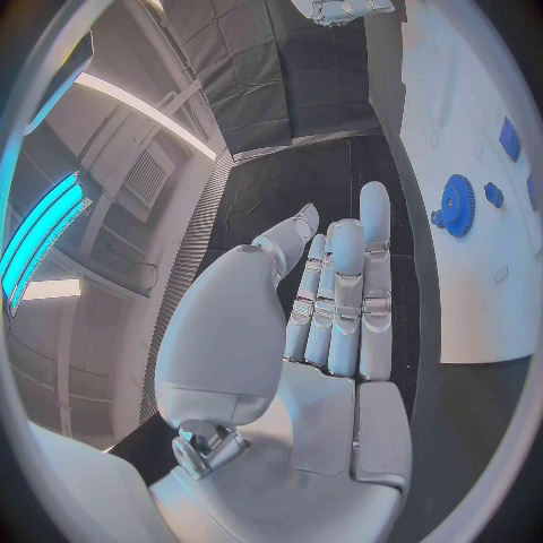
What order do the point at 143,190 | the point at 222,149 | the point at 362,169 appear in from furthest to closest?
the point at 222,149, the point at 143,190, the point at 362,169

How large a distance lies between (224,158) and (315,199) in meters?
1.318

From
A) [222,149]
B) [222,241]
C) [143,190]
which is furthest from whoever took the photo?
[222,149]

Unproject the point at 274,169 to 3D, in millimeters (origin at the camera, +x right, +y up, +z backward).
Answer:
(-1, 639, -1083)

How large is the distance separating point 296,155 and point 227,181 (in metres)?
0.675

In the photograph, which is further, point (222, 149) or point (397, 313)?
point (222, 149)

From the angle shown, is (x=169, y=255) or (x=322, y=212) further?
(x=169, y=255)

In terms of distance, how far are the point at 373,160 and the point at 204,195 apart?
4.987 ft

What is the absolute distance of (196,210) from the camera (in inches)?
55.00

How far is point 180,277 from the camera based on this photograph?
44.93 inches

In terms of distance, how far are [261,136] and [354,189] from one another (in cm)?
83.1

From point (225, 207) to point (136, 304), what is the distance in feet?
4.395

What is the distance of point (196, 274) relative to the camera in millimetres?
1052

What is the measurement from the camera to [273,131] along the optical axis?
3.385 feet

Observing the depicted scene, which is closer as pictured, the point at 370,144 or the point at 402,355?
the point at 402,355

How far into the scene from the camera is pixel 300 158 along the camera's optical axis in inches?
39.47

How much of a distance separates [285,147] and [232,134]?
1.519 feet

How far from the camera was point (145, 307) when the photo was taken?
123.3cm

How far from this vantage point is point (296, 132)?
102.3 centimetres

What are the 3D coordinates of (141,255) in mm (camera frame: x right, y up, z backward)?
(-1593, 172, -1446)

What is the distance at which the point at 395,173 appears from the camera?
0.663 meters

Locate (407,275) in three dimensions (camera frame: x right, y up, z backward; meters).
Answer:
(0.598, -0.009, -0.538)

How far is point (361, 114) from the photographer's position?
0.754 meters
